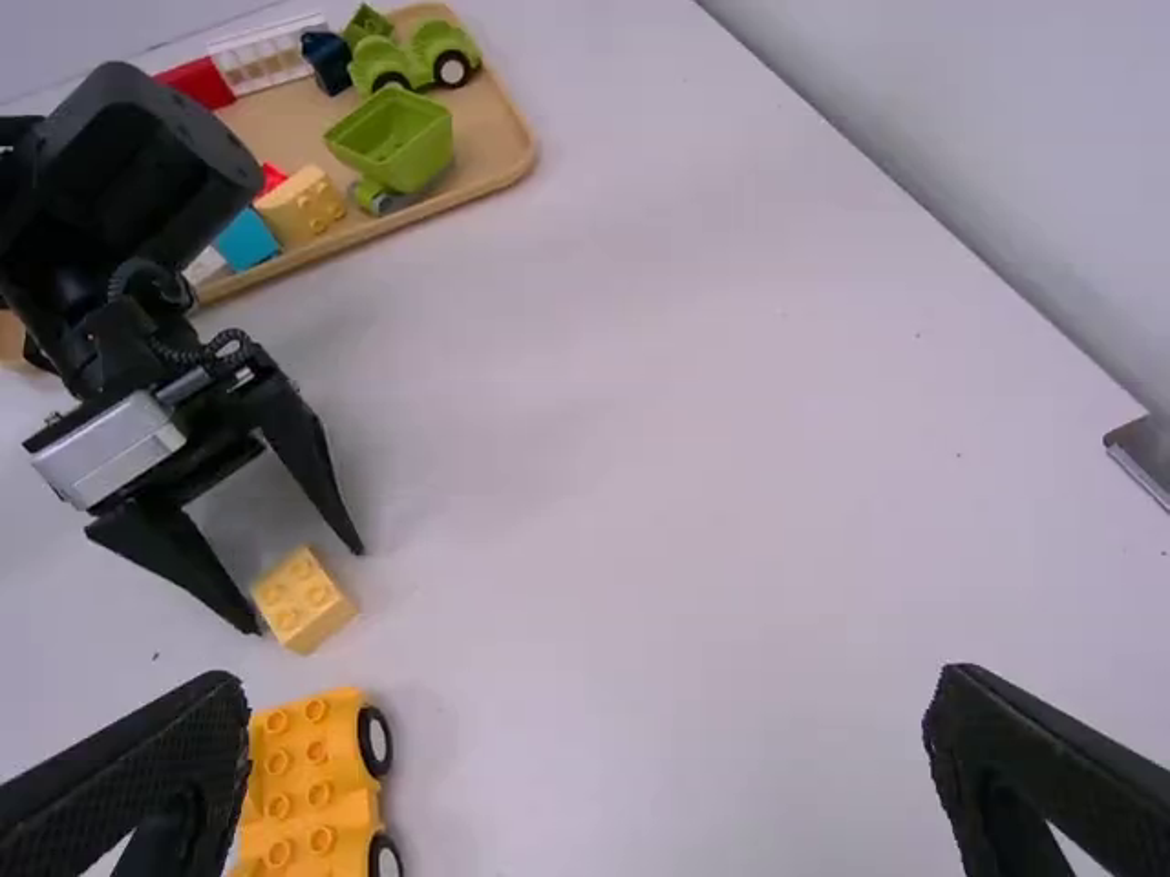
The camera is 304 millimetres above the table.
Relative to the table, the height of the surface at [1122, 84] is 96 millimetres.
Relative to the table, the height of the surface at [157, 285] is 109 millimetres.
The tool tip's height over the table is 206 millimetres.
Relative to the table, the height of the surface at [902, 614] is 0 millimetres.
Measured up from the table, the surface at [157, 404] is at 125 millimetres.
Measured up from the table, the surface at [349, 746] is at 30 millimetres.
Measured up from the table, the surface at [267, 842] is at 23 millimetres.
